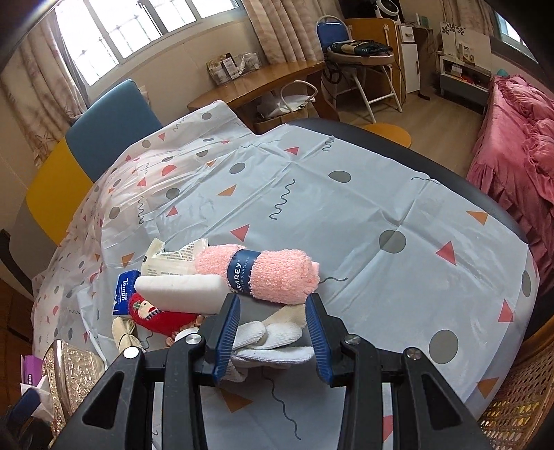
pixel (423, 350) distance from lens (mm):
130
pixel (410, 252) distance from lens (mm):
182
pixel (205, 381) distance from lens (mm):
63
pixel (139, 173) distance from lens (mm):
428
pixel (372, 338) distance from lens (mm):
156
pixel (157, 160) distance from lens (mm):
469
